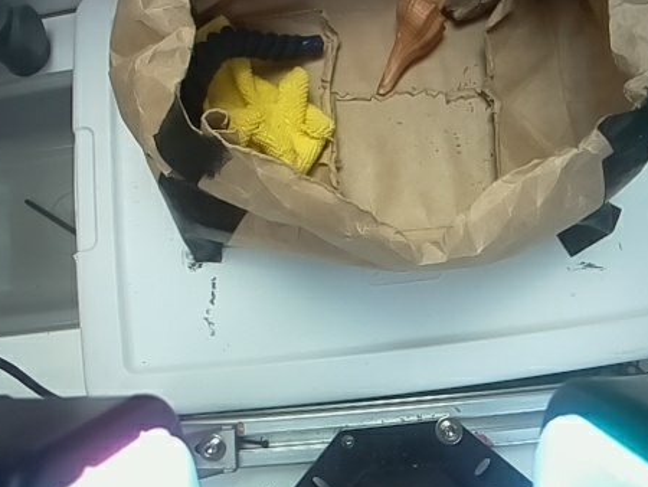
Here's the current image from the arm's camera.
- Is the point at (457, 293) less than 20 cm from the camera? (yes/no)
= no
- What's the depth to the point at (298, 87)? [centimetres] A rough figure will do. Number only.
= 29
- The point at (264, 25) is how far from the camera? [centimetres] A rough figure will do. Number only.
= 31
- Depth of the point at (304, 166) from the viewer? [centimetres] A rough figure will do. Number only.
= 28
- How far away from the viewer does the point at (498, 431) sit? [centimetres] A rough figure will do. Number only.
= 27
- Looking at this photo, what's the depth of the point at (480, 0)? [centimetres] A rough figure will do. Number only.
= 29
